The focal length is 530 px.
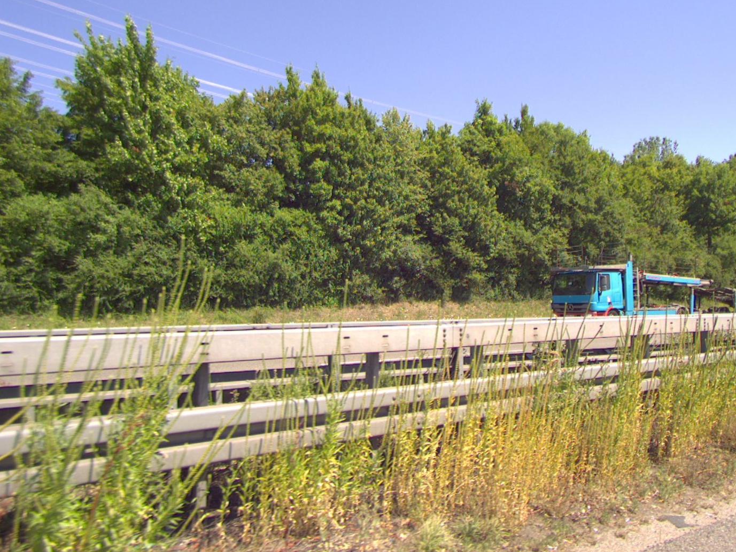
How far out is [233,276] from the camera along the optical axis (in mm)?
25699

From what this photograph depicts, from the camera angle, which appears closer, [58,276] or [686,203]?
[58,276]

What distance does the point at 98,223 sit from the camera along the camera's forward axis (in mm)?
22916

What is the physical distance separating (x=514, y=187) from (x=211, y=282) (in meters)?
22.4

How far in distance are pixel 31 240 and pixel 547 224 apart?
3365cm

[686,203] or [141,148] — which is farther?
[686,203]

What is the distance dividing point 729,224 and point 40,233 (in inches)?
2254

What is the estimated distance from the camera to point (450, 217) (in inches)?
1274

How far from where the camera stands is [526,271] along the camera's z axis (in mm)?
36289

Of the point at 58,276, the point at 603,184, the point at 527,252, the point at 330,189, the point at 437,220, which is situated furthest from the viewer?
the point at 603,184

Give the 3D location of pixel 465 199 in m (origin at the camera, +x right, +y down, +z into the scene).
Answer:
(6.21, -4.72, 33.46)

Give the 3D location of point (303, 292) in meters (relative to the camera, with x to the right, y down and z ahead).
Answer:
(-3.44, 0.86, 28.20)

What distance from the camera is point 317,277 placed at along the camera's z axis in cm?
2875

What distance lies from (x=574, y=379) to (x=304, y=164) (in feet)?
89.0

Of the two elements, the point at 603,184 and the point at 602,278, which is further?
the point at 603,184

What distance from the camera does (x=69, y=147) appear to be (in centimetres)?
2641

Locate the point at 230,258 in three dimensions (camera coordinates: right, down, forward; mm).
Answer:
(-6779, -835, 26120)

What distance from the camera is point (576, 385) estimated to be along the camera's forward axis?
465cm

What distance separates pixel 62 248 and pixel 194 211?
18.5 ft

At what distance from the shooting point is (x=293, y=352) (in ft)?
10.9

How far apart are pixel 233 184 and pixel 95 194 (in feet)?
21.7

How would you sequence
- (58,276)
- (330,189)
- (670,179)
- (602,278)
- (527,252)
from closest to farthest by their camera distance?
(58,276)
(602,278)
(330,189)
(527,252)
(670,179)

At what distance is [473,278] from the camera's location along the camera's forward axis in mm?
33729
